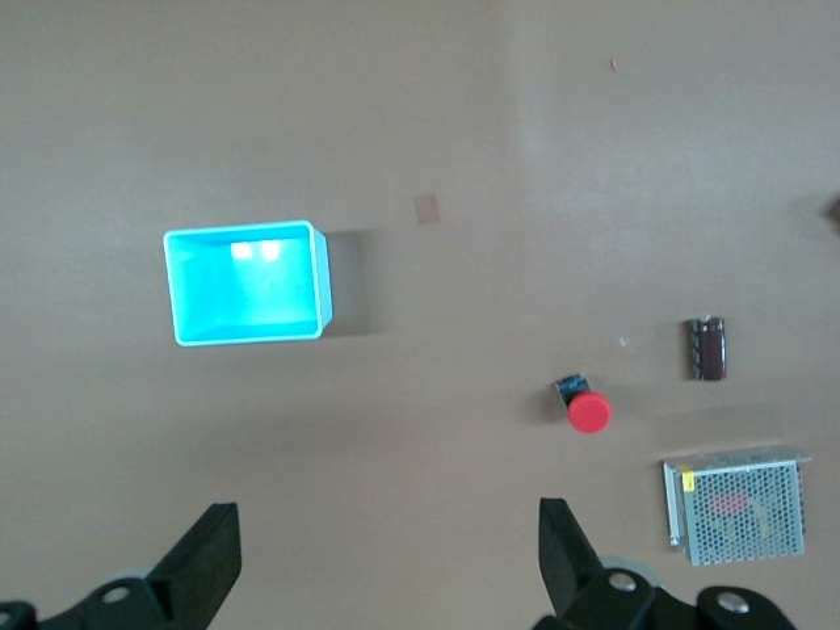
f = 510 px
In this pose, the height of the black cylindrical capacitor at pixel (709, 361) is 2.6 centimeters.
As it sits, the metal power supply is 3.8 centimeters tall.
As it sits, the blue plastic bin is 6.4 centimeters tall.
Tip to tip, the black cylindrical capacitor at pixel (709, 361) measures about 6.2 centimeters.
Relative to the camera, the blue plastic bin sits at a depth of 54.6 centimeters.
